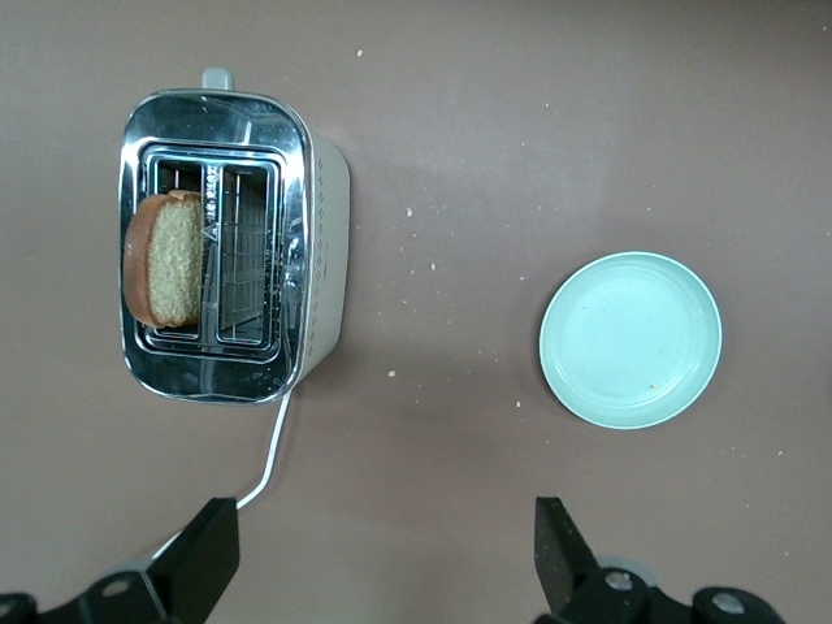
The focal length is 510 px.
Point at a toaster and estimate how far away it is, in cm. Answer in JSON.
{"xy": [269, 178], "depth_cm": 38.0}
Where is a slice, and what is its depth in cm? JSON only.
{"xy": [163, 239], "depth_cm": 36.3}
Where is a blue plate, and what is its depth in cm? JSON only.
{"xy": [631, 332], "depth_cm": 56.1}
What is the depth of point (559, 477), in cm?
59.5
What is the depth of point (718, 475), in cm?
58.8
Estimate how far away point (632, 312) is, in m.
0.558
